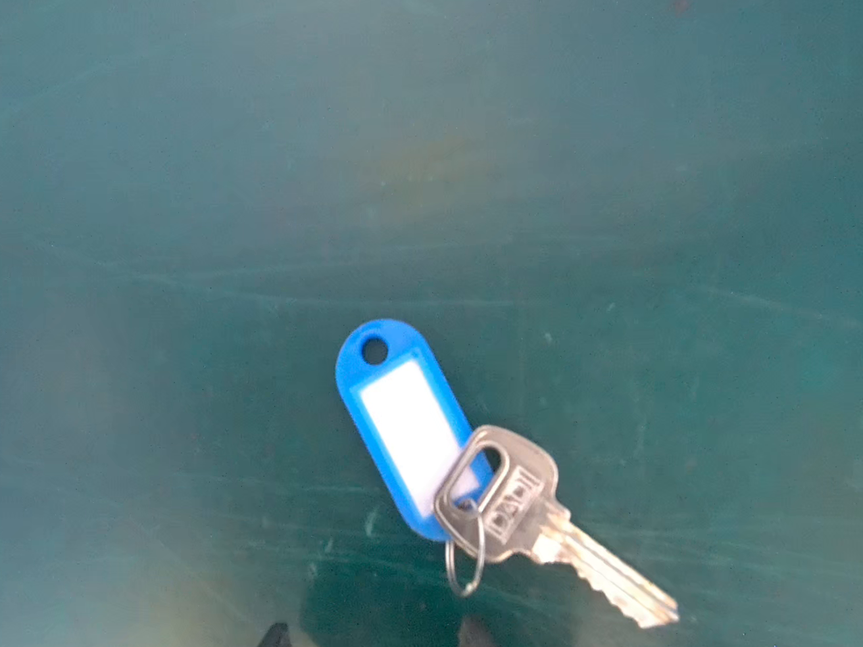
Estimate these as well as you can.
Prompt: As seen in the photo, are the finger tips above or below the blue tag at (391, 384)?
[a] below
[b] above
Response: a

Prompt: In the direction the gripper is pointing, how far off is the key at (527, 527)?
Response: 0.8 cm

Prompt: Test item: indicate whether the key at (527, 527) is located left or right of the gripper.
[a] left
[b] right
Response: b

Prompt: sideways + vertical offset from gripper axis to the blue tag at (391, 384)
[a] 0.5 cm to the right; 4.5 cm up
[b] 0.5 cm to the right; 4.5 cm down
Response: a

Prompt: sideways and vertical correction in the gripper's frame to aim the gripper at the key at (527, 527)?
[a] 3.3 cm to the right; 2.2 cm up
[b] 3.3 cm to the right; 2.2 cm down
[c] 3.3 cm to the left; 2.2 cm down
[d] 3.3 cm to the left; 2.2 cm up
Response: a

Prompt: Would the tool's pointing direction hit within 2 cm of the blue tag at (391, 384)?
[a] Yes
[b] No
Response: b

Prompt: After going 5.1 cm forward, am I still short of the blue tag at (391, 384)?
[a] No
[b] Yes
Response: a

